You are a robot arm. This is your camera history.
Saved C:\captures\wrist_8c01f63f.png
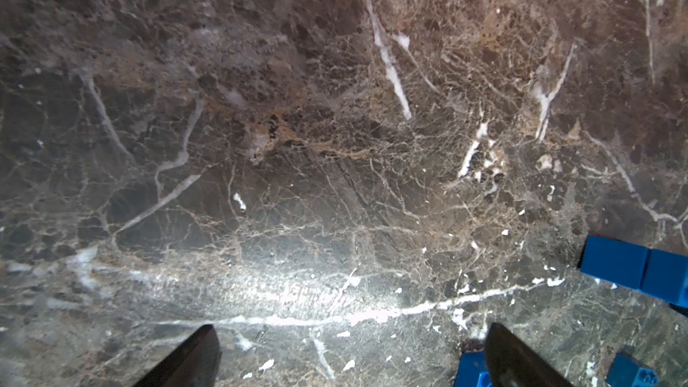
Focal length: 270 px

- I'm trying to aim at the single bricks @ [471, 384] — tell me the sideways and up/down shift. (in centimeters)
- 9.1 centimetres to the right / 12.8 centimetres down
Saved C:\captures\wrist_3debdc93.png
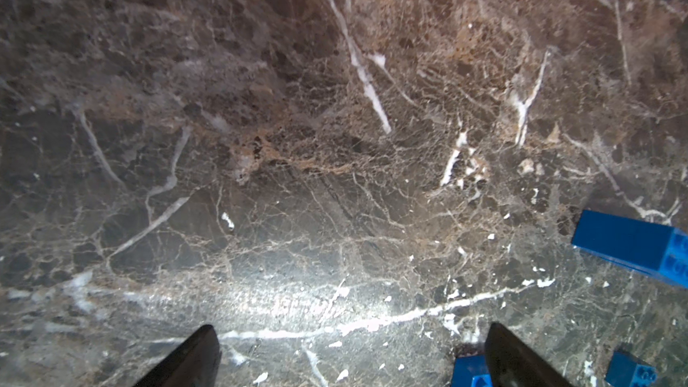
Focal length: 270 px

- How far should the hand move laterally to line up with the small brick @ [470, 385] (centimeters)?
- 8.9 centimetres to the right
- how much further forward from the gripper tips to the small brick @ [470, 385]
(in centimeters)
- 5.5 centimetres
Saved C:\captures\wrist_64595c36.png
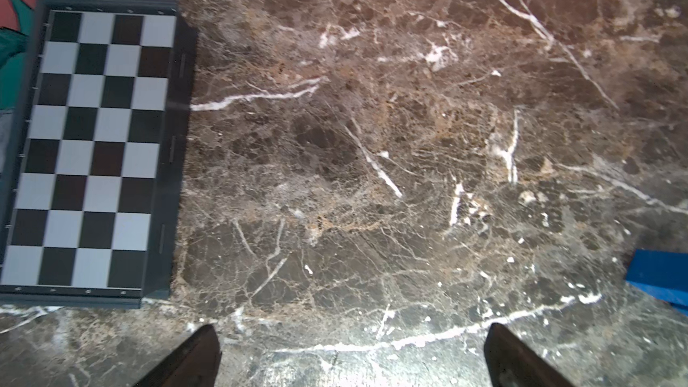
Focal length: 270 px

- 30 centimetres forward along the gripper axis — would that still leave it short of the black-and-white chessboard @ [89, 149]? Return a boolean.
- false
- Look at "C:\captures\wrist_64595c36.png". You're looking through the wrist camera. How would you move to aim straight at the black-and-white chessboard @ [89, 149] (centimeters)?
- 21.6 centimetres to the left / 0.9 centimetres up
